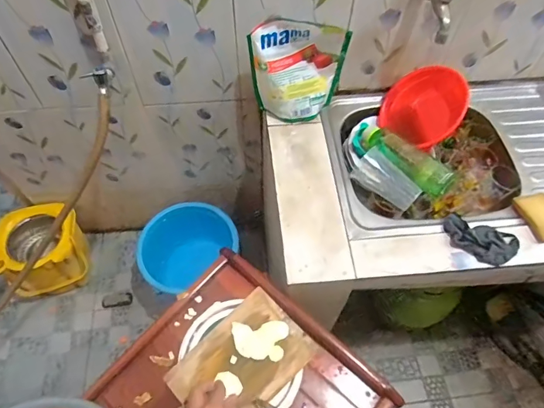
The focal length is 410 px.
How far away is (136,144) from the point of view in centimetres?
117.9

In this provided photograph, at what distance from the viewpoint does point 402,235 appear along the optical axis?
845 mm

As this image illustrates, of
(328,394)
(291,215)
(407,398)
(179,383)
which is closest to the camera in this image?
(179,383)

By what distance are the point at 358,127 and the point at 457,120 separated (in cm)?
22.3

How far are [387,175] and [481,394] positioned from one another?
2.983 feet

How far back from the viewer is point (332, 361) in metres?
0.78

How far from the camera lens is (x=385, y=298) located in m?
1.54

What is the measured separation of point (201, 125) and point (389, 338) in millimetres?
1030

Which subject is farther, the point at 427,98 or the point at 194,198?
the point at 194,198

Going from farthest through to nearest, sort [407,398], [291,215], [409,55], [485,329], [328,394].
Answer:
[485,329] > [407,398] > [409,55] > [291,215] > [328,394]

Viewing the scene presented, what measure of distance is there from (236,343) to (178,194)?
0.85 m

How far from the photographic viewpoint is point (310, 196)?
87.5 cm

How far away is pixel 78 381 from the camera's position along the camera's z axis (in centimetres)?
133.2

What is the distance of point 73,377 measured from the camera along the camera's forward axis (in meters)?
1.34

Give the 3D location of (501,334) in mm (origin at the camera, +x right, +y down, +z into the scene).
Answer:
(786, 446, 1440)

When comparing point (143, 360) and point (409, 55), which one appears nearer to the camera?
point (143, 360)

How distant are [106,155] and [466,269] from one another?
0.99 meters

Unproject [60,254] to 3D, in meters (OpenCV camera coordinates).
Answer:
(-0.679, 0.163, 1.299)

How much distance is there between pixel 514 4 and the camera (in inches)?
34.31

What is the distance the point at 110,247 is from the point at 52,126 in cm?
60.1

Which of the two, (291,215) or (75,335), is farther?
(75,335)

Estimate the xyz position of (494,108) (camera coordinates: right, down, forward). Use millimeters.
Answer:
(559, -240, 1040)

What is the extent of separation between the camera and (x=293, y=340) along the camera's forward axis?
0.60m
